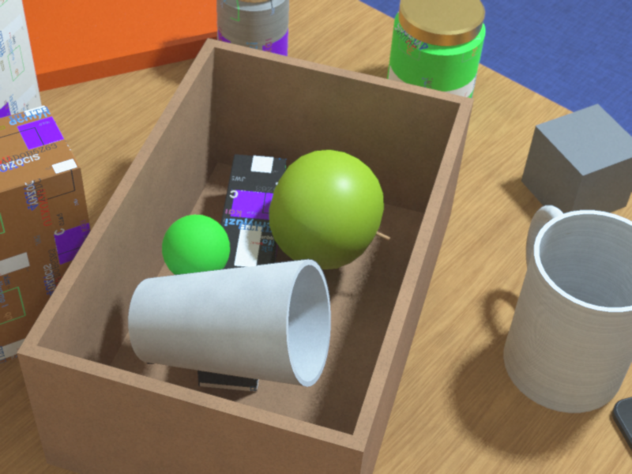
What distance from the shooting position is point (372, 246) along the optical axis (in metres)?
0.824

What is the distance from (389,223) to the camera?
0.841 m

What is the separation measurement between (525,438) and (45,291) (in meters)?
0.332

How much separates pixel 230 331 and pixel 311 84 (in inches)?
9.53

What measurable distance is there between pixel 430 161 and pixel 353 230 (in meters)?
0.114

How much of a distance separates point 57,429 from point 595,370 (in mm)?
341

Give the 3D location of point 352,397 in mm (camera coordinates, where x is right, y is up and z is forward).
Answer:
(25, -109, 731)

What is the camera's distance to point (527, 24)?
2.226 m

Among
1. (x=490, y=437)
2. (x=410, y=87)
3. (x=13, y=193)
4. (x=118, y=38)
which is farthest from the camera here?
(x=118, y=38)

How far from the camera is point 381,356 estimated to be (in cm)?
61.1

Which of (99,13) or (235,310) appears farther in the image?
(99,13)

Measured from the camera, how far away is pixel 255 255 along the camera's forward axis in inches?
29.74

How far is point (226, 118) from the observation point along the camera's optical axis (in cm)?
83.9

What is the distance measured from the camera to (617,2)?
7.513 feet

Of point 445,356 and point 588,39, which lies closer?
point 445,356

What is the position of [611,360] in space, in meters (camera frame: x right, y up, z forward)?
(0.189, -0.079, 0.693)

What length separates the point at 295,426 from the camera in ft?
1.897
